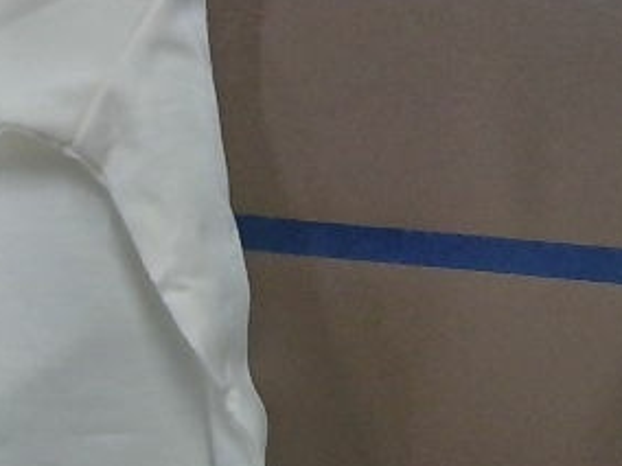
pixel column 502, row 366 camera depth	27.9 cm.
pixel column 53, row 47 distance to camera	28.8 cm.
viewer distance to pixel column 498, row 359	27.9 cm.
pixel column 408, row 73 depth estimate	27.9 cm.
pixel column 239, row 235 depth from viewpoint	29.0 cm.
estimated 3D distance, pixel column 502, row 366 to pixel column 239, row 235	8.2 cm.
